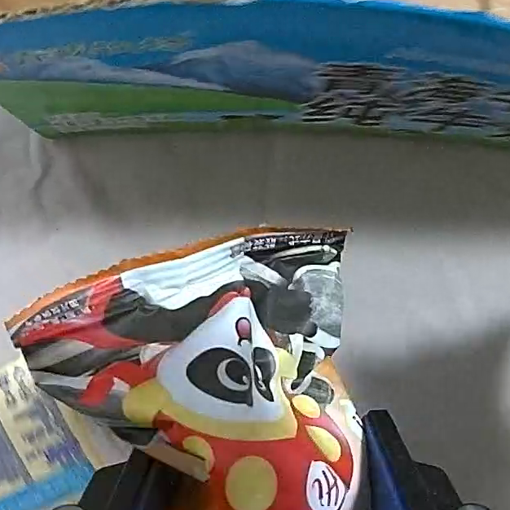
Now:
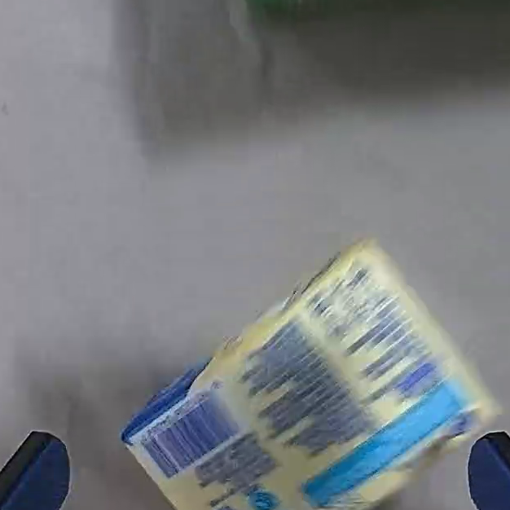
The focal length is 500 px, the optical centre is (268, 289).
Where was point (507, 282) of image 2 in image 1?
hidden
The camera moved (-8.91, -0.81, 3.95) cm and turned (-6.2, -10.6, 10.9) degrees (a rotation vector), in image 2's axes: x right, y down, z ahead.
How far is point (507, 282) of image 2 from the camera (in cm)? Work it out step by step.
In image 1: hidden, so can't triangulate
Estimated depth ≈ 15.7 cm
